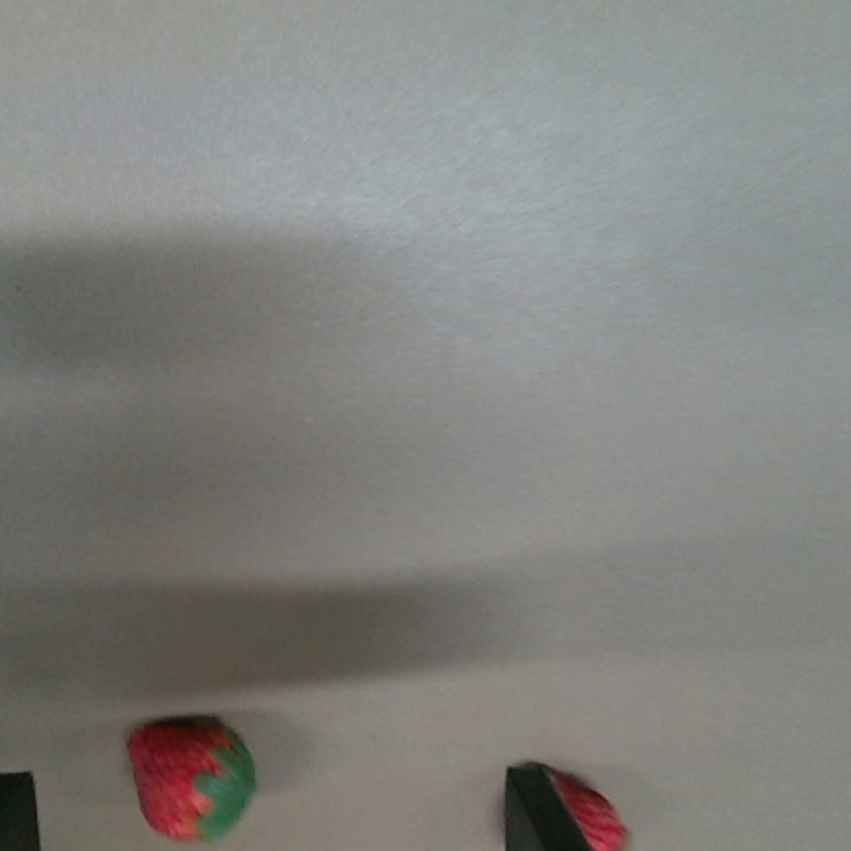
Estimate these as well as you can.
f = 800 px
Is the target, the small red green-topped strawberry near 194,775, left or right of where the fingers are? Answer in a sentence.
Measured against the claw, the small red green-topped strawberry near 194,775 lies left.

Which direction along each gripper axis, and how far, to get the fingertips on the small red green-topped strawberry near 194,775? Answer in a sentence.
It's 2.5 cm left, 2.4 cm down and 5.3 cm forward in the gripper's frame.

